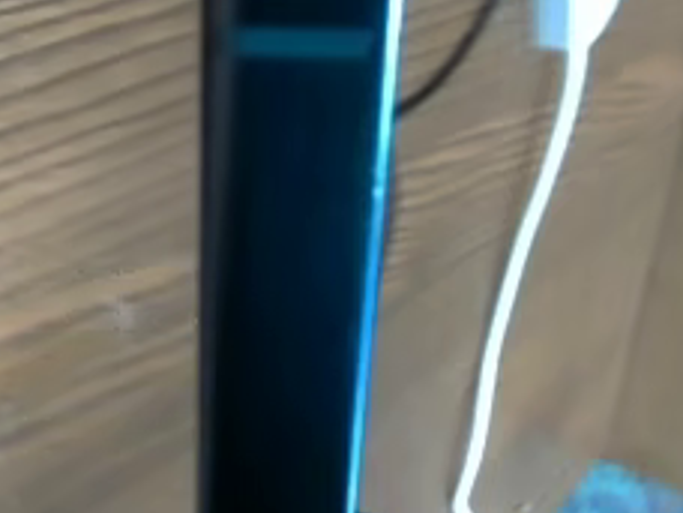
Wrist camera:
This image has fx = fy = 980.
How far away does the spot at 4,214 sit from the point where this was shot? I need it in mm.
It's roughly 248 mm from the lens.

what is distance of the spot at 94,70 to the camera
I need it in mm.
About 262 mm.

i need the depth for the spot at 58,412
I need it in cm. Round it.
Around 29 cm.

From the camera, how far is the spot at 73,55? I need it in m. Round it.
Around 0.25 m.

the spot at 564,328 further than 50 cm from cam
yes

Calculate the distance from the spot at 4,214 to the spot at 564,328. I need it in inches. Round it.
Roughly 23 in in a straight line.

